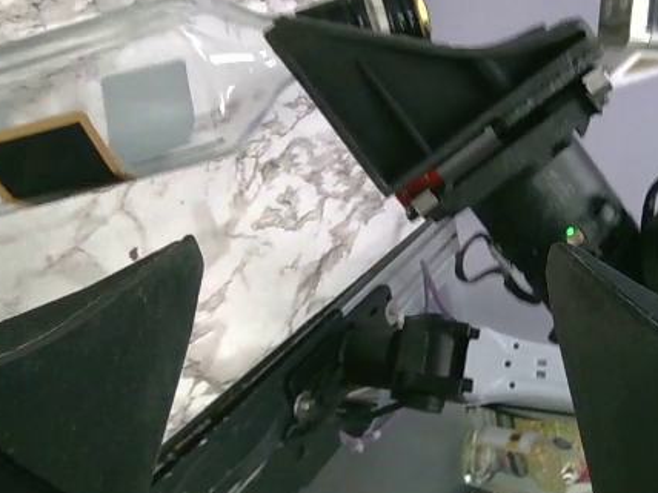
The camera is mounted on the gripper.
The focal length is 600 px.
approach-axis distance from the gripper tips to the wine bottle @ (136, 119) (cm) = 7.3
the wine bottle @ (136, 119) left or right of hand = left
